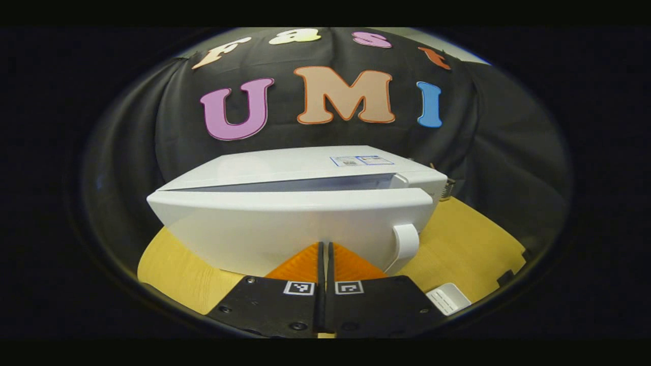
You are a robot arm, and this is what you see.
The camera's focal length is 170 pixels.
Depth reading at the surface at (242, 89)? About 15.4 in from the camera.
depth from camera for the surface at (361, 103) Around 18.8 in.
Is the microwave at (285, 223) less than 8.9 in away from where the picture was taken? Yes
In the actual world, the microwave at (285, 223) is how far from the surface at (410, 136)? I get 24.8 in.
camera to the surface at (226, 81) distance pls The surface at (226, 81) sits about 14.2 in away.
